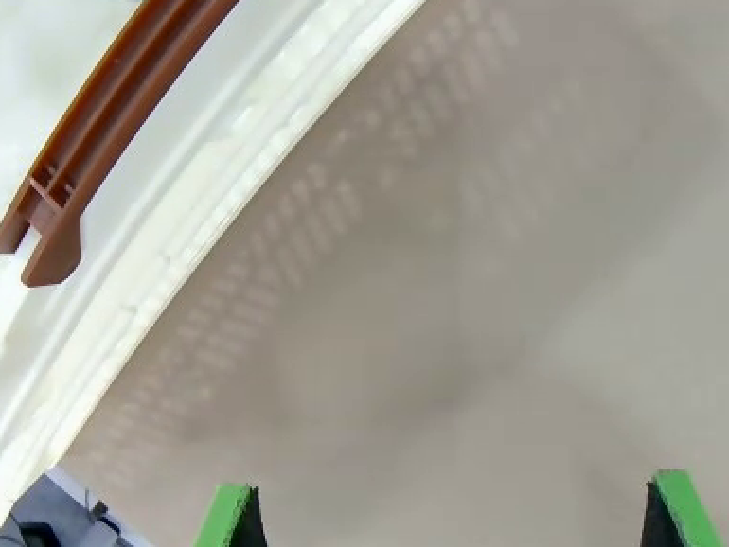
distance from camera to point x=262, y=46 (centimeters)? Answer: 15.0 centimeters.
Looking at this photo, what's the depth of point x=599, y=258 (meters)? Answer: 0.317 meters.
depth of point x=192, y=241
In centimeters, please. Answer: 29.7 centimeters.
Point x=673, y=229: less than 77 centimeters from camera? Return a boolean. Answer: True
